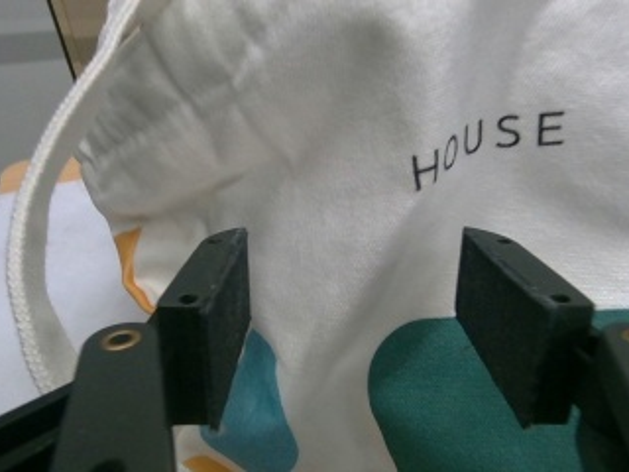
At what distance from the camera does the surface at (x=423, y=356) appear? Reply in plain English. Somewhere near 13.6 cm.
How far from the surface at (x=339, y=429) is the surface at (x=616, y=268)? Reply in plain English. ~10.3 cm
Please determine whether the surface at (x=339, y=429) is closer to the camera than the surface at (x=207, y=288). No
